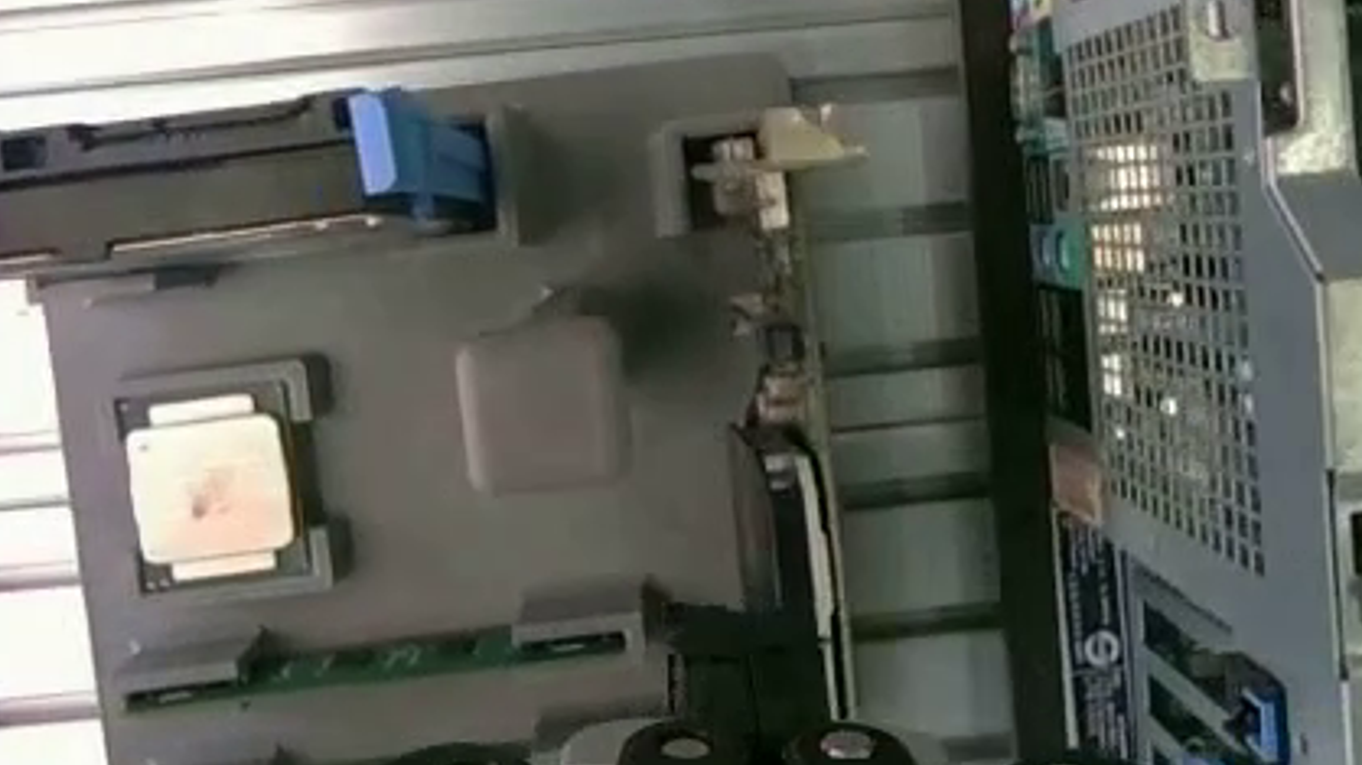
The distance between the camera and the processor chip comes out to 35.0 centimeters.
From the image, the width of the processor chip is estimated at 4.2 centimeters.
